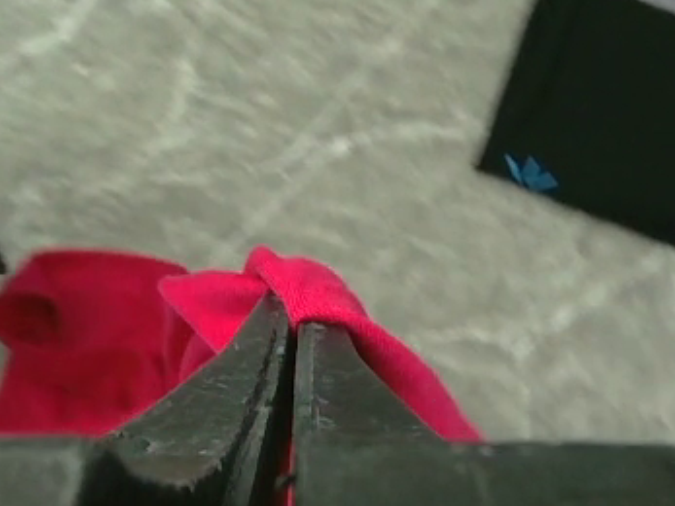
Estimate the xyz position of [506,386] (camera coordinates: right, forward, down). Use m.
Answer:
(0.123, 0.564, 0.096)

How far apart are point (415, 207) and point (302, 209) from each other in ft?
0.30

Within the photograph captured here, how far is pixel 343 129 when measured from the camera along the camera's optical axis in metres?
0.64

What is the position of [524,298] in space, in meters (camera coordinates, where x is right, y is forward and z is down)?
(0.143, 0.593, 0.035)

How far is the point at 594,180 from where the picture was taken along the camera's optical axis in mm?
623

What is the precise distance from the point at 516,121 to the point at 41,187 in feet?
1.29

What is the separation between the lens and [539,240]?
0.61 meters

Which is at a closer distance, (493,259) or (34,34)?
(493,259)

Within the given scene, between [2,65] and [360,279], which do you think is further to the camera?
[2,65]

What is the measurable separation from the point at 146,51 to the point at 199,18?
0.06m

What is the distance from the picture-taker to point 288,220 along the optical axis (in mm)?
602

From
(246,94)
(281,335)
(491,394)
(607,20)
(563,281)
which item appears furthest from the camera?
(607,20)

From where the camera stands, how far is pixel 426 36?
27.06 inches

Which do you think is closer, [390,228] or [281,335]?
[281,335]

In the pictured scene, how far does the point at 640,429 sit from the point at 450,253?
187 mm

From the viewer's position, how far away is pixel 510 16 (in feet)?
2.31

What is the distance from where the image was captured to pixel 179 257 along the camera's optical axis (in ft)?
1.91

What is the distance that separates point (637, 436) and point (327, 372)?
519 mm

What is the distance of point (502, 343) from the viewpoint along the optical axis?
577 mm

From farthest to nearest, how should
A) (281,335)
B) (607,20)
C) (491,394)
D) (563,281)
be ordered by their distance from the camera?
1. (607,20)
2. (563,281)
3. (491,394)
4. (281,335)

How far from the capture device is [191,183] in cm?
60.8

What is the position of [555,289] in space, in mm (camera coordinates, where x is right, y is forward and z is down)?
(169, 598, 27)

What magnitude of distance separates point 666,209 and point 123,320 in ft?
1.41
